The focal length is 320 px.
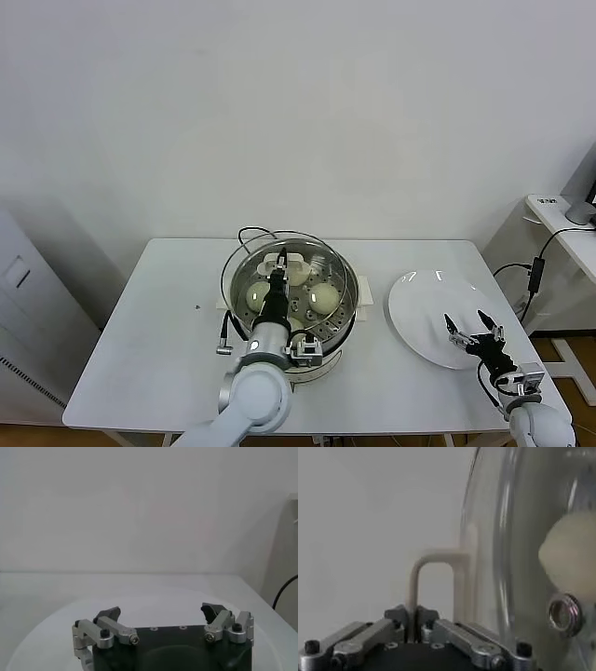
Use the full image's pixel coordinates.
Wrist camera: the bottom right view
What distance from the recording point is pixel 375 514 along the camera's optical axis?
1.618 feet

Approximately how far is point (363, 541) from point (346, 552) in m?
0.033

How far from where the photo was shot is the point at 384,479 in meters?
0.490

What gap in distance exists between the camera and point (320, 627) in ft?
1.632

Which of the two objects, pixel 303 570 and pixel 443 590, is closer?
pixel 303 570

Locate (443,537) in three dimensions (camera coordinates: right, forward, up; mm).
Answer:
(-8, 522, 35)

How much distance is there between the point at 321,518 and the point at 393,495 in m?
0.118

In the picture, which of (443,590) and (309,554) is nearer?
(309,554)

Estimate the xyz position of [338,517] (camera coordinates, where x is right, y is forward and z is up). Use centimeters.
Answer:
(-17.0, 48.2, 6.5)

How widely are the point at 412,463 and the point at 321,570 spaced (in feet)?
0.732

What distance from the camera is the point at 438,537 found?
520 mm

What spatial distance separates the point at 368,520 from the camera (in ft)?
1.613

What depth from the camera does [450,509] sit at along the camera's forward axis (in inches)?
20.47

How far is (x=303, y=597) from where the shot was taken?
1.597 feet

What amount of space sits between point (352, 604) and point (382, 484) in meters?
0.197

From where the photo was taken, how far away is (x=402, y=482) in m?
0.497
